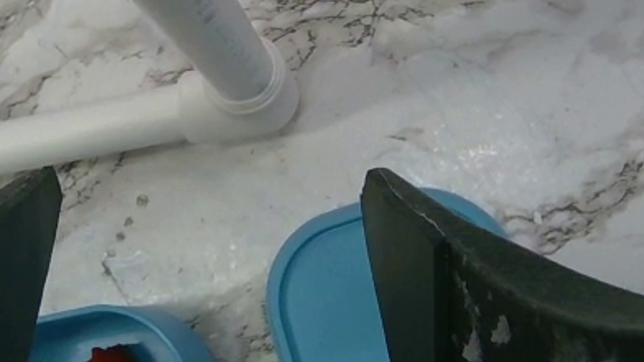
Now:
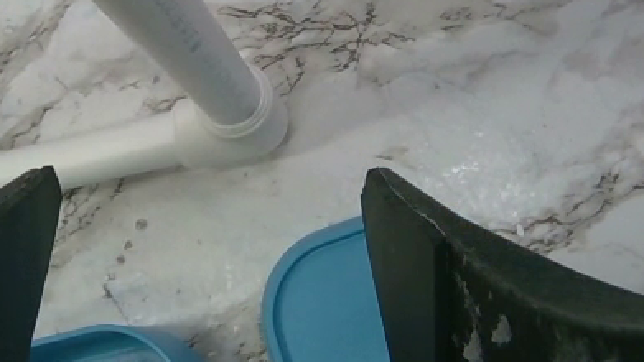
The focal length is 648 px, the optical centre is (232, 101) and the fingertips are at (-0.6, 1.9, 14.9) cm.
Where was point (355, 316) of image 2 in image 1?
[362, 302]
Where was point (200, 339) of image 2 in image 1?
[201, 320]
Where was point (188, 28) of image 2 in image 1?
out of view
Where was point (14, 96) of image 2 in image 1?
[11, 63]
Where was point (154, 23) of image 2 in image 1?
out of view
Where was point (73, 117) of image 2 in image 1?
[73, 87]
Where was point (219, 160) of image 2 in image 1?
[226, 136]
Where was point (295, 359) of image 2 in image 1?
[300, 344]
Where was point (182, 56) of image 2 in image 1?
[194, 27]
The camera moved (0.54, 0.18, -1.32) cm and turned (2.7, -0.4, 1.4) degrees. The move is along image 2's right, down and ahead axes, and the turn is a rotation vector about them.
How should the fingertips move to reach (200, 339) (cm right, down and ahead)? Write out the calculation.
In image 1: (201, 320)
Lens distortion: small
Without the rotation = (201, 320) rotated by (-2.7, 0.4, -1.4) degrees = (211, 355)
Parallax in y = 355 - 339 = 16 px
Pixels from centre = 355 - 101 = 254 px
Depth = (focal length × move down - pixels from centre × move ahead) / parallax = (648 × 0.18 - 254 × (-1.32)) / 16 = (116.64 - (-335.28)) / 16 = 451.92 / 16 = 28.2 cm
Right of the camera = (x - centre x) × depth / focal length = (200 - 232) × 28.2 / 648 = -1.4 cm
Down from the camera = (y - centre y) × depth / focal length = (339 - 101) × 28.2 / 648 = 10.4 cm
Offset = (right, down, depth) - fingertips = (-1.4, 10.4, 28.2) - (-0.6, 1.9, 14.9) = (-0.8, 8.5, 13.3) cm
Between the fingers? no
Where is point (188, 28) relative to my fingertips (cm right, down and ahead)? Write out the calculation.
In image 1: out of view, so can't triangulate
Depth by eye ≈ 19.1 cm
Right of the camera = (x - centre x) × depth / focal length = (188 - 232) × 19.1 / 648 = -1.3 cm
Down from the camera = (y - centre y) × depth / focal length = (28 - 101) × 19.1 / 648 = -2.2 cm
Offset = (right, down, depth) - fingertips = (-1.3, -2.2, 19.1) - (-0.6, 1.9, 14.9) = (-0.7, -4.1, 4.2) cm
Between the fingers? no
